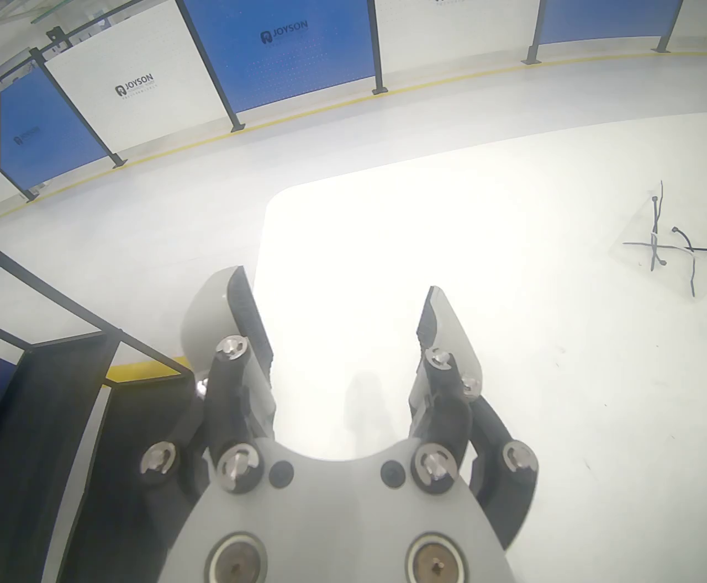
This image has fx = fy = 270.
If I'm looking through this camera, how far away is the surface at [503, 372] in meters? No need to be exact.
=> 0.2 m
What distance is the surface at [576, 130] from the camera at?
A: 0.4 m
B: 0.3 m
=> A
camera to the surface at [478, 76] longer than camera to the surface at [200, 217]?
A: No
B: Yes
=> B
